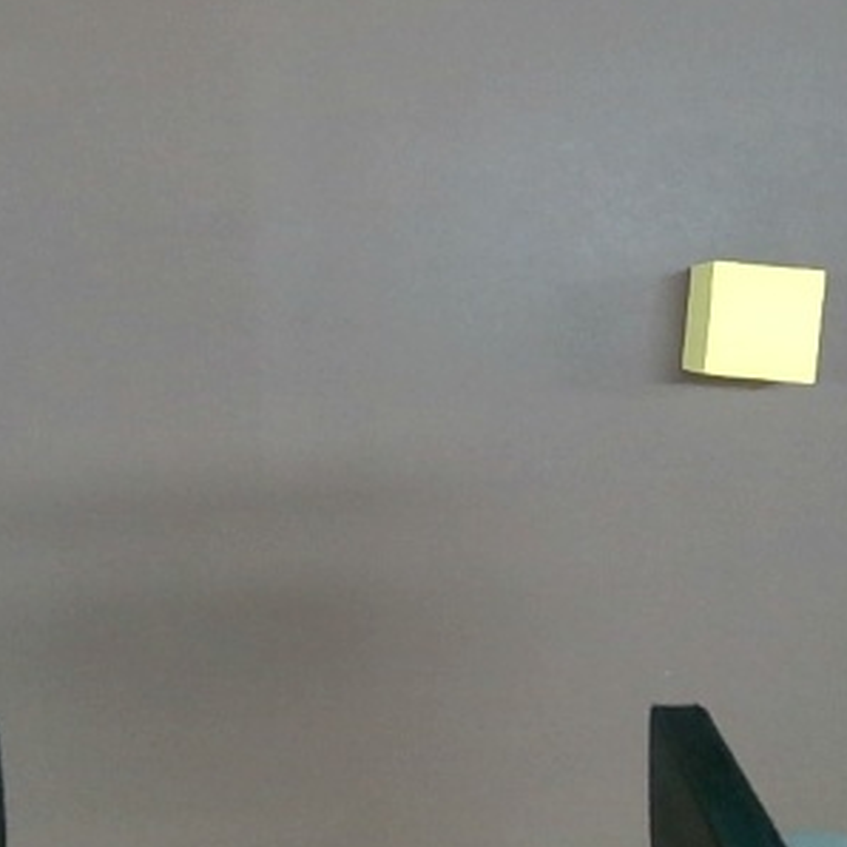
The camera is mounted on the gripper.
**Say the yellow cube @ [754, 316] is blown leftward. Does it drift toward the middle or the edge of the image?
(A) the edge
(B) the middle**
B

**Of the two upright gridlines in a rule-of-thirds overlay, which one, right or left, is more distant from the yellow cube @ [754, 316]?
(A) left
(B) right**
A

